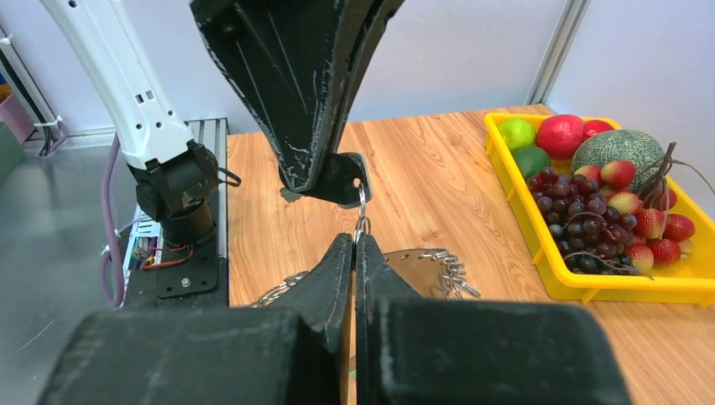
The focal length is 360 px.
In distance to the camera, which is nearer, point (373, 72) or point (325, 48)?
point (325, 48)

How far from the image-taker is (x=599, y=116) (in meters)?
0.730

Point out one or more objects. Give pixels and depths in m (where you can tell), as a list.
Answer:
- small split ring (361, 221)
- keyring (416, 264)
- tray (517, 197): 0.545 m

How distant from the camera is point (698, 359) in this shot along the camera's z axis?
40.8 cm

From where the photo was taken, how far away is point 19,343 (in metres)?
0.384

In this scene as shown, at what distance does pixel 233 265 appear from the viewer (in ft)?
1.561

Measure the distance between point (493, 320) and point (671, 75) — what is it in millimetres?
787

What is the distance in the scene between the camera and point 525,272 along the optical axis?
486 mm

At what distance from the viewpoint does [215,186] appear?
1.421ft

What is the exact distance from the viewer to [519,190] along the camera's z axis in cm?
51.8

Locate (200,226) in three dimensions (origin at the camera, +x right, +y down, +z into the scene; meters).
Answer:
(-0.198, 0.033, 0.465)

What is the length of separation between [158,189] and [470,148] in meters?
0.541

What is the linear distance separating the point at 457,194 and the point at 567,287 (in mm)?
217

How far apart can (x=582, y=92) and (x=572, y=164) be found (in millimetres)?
279

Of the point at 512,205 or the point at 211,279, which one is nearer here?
the point at 211,279

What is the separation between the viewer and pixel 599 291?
1.441 ft

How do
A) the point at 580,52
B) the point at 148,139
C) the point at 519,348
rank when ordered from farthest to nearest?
the point at 580,52
the point at 148,139
the point at 519,348

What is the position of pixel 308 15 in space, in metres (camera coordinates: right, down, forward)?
(-0.017, -0.068, 0.132)
